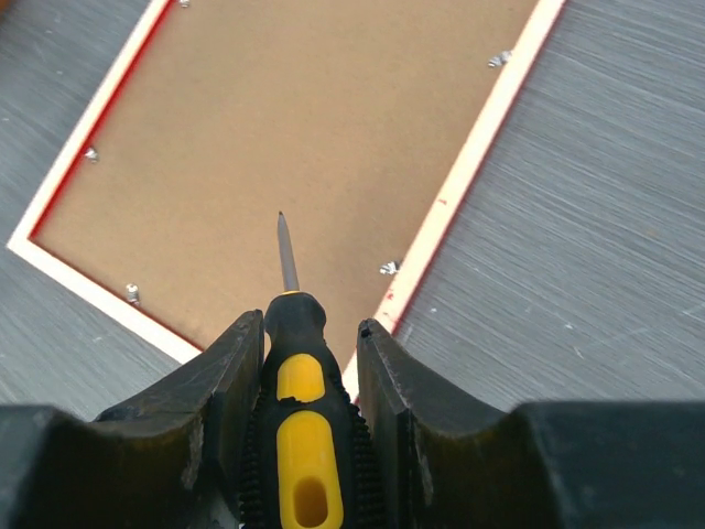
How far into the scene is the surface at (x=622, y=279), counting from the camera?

Around 31.9 centimetres

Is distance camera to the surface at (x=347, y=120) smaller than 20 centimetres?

No

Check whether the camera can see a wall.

No

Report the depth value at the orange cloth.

I'd need a view that shows the orange cloth, and this one doesn't.

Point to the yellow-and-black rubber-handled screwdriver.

(x=306, y=441)

